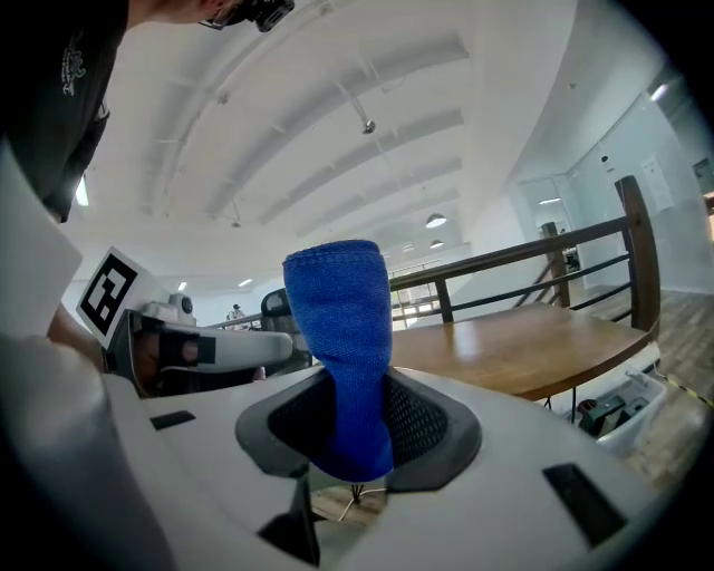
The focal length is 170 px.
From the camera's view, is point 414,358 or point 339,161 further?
point 339,161

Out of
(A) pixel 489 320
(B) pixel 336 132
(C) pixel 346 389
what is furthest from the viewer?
(B) pixel 336 132

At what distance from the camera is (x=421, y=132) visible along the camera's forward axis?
2.414 m

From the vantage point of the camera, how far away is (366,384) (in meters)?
0.085

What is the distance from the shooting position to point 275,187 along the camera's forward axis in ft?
10.272

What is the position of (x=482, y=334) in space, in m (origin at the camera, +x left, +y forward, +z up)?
(-0.432, 0.508, -0.172)

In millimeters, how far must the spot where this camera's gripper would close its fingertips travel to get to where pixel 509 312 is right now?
848

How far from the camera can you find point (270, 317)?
3.647 ft

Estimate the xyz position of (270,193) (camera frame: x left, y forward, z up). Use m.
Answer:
(1.981, 3.225, 2.037)

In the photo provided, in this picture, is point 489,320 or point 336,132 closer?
point 489,320

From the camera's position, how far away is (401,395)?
7.5 centimetres

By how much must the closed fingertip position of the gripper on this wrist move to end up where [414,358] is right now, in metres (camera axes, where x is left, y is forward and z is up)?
(-0.178, 0.386, -0.177)

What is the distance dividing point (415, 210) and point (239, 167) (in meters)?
4.685

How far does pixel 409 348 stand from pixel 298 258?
1.955 feet

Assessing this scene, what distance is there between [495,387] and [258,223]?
495.3 centimetres

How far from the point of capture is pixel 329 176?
3231 mm

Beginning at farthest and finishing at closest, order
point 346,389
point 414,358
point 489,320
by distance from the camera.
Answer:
point 489,320 > point 414,358 > point 346,389

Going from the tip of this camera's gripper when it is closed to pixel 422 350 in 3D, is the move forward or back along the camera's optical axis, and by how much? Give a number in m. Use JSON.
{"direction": "forward", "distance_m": 0.426}

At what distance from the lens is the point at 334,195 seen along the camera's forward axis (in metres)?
3.855

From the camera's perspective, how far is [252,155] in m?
2.128

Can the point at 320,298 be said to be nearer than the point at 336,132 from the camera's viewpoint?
Yes

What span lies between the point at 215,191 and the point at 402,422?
4.046 meters

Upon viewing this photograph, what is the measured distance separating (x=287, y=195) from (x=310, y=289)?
4.330 m

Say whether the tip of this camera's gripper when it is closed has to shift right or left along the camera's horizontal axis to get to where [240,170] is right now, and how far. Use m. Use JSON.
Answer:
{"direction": "left", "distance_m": 2.119}

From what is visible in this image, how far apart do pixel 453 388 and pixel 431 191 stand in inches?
205.94

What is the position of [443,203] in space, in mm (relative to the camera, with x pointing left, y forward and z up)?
(-2679, 4797, 2626)

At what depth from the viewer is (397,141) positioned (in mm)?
2622
